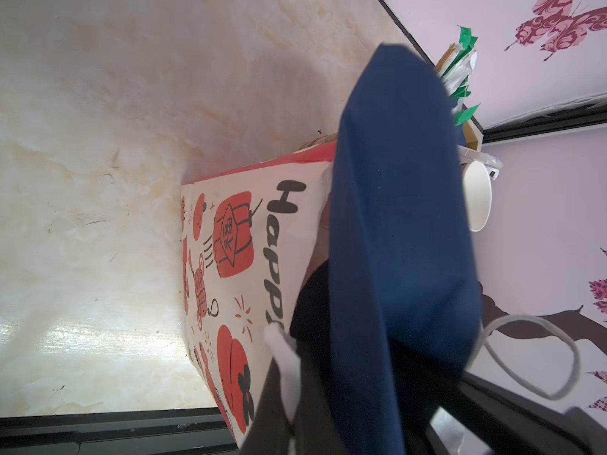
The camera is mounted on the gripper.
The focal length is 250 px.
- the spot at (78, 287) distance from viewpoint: 248 mm
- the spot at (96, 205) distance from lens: 252 mm
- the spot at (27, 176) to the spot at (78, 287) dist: 109 mm
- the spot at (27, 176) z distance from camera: 220 mm
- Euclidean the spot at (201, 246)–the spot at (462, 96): 325 mm
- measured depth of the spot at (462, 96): 303 mm
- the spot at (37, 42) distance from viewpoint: 217 mm
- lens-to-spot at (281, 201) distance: 115 mm
